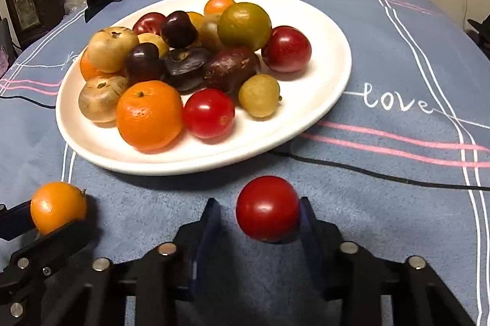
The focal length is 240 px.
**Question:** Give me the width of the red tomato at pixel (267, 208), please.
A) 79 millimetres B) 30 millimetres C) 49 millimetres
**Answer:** B) 30 millimetres

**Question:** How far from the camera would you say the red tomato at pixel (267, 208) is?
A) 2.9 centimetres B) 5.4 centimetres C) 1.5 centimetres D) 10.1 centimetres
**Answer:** D) 10.1 centimetres

